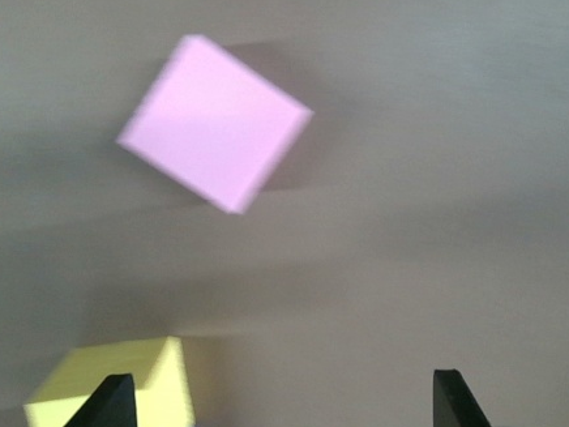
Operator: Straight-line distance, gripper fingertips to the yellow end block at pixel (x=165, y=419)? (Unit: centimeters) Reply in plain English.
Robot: Roughly 15.7 cm.
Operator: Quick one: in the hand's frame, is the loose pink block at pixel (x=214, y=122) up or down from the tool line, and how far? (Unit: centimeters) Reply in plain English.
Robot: Should be 8.5 cm up.
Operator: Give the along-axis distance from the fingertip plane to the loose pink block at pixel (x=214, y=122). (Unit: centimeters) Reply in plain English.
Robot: Approximately 7.7 cm.
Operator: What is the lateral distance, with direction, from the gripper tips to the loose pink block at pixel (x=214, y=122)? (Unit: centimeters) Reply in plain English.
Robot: 3.6 cm left, approximately.
